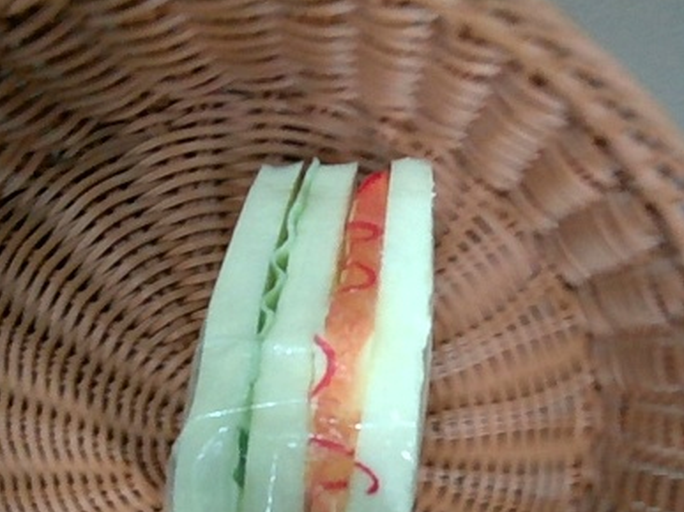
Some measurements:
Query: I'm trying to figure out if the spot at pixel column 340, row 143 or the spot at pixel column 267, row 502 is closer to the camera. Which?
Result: spot at pixel column 267, row 502
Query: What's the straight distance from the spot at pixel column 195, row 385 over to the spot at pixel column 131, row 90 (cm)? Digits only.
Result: 9.9
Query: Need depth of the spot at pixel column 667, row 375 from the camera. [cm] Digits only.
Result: 18.5
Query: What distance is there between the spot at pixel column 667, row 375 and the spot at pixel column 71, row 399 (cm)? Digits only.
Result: 18.1
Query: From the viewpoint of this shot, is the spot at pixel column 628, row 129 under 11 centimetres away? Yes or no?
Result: no
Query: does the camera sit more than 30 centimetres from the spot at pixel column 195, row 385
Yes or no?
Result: no
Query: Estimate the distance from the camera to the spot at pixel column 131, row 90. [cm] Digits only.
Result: 20.4
